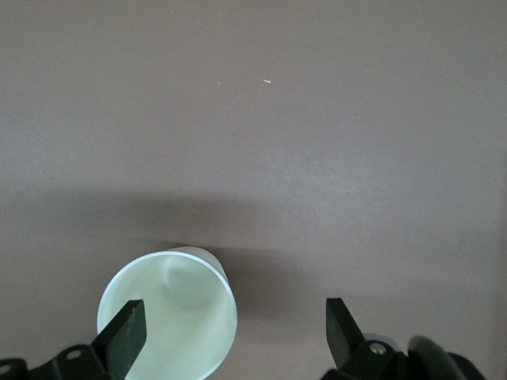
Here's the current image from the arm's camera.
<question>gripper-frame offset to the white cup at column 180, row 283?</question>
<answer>Left by 4.9 cm, down by 2.3 cm and forward by 7.9 cm</answer>
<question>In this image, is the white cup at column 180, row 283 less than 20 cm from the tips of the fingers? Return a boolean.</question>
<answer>True</answer>
